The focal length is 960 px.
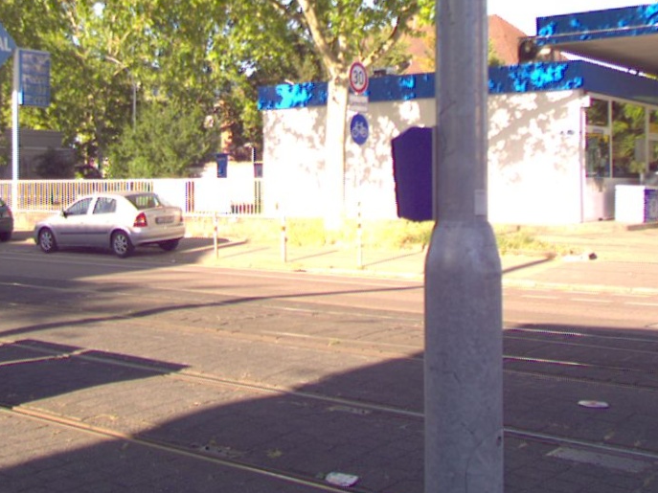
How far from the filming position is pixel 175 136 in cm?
3186

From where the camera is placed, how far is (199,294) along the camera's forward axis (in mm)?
12011

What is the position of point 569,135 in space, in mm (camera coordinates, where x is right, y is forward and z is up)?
(5656, 23656, 2613)

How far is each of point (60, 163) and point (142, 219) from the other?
116 feet

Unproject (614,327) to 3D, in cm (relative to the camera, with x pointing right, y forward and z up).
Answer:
(265, 954, -73)

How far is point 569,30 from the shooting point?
23320 mm

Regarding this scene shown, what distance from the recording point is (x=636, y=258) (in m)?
18.4

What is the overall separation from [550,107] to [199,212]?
9.16 metres

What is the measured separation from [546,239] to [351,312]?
12.4m

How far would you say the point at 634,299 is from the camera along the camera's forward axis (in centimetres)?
1357

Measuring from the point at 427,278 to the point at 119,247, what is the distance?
7.60 metres

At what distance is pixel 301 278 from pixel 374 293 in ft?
10.5

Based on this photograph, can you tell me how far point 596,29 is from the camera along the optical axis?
23.0 metres

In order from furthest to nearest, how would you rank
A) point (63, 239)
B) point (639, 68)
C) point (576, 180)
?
1. point (639, 68)
2. point (576, 180)
3. point (63, 239)

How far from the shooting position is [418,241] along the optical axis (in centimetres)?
2031

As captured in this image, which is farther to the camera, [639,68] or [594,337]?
[639,68]

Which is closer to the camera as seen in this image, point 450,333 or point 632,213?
point 450,333

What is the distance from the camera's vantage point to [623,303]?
1268cm

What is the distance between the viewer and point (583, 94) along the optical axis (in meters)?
23.7

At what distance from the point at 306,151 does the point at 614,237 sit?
31.7 feet

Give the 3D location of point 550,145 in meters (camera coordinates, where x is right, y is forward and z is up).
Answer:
(5.29, 23.94, 2.42)

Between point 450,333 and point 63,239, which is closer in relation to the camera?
point 450,333

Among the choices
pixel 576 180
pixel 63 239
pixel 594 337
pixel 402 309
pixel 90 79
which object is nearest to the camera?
pixel 594 337
